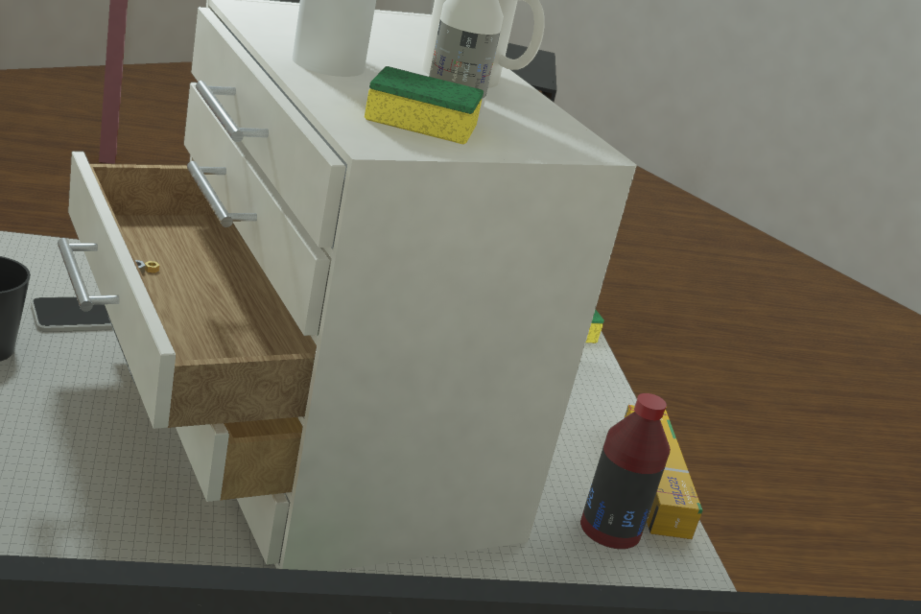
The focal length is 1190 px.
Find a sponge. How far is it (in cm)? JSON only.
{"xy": [423, 105], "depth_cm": 99.0}
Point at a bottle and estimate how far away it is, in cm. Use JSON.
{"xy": [627, 476], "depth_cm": 120.9}
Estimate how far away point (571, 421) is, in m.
1.46
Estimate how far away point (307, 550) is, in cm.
110.3
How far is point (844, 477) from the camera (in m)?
2.83
